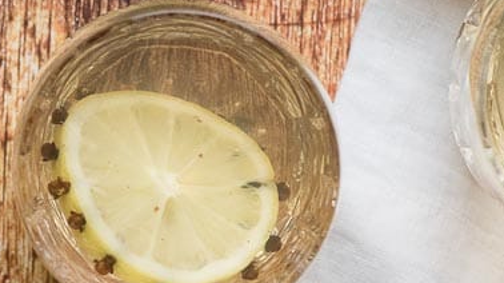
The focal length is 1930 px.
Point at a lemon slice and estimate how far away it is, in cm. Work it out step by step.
Location: (164, 191)
Edges: (60, 127), (260, 250)
Apparent span = √((260 - 60)² + (250 - 127)²) = 235 px
Physical span ≈ 6.5 cm
Distance = focal length × physical span / apparent span = 1930 × 6.5 / 235 = 53.4 cm
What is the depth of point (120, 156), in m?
0.54
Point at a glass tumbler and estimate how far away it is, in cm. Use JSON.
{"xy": [214, 84], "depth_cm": 54.8}
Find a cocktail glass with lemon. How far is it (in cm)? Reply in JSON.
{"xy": [176, 166], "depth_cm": 53.7}
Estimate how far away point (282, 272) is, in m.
0.54
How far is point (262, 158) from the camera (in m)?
0.54
